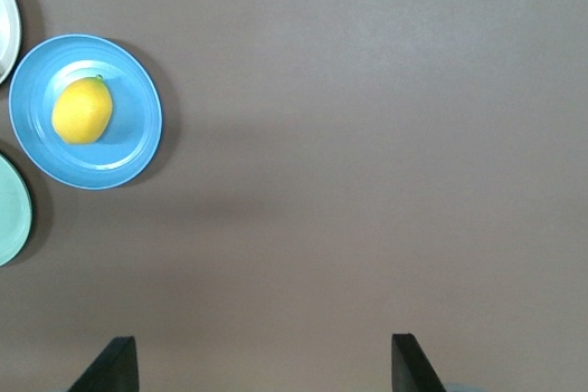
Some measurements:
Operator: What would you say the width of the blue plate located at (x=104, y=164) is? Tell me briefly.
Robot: 20.3 cm, roughly.
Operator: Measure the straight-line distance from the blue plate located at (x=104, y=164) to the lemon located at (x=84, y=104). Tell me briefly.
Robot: Best guess: 9.9 cm.
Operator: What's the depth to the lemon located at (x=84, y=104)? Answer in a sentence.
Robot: The camera is 51.4 cm from the lemon located at (x=84, y=104).
